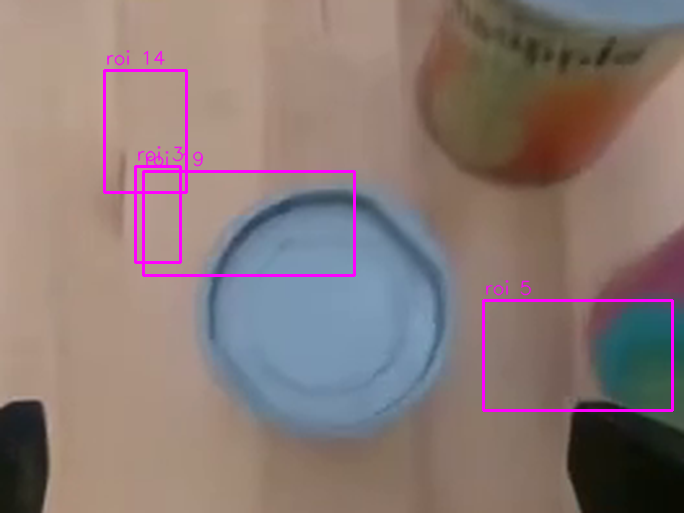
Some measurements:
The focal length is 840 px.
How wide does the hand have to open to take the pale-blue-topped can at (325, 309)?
roughly 6.1 centimetres
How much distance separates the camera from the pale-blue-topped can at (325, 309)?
roughly 20.9 centimetres
